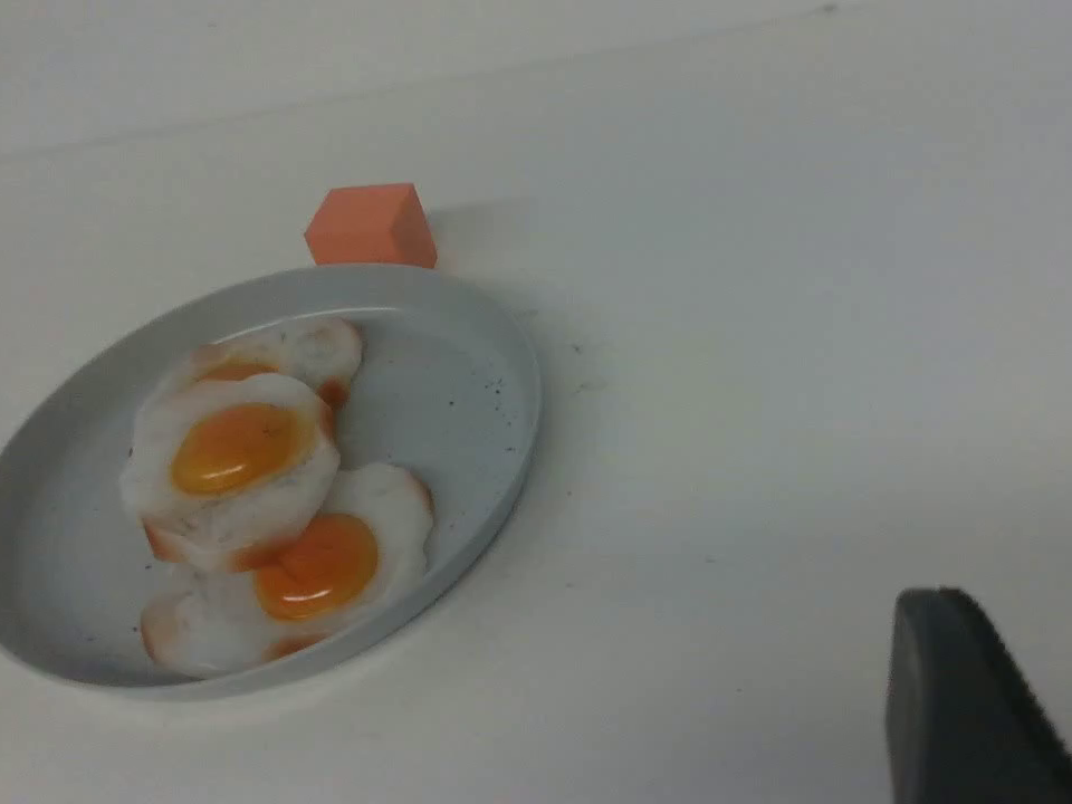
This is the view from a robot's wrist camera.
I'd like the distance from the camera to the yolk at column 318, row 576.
29.7 centimeters
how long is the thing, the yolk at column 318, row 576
3.7 centimeters
